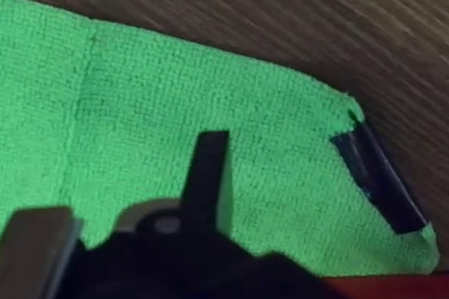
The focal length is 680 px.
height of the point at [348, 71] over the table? 0.0cm.
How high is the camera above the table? 24.2cm.
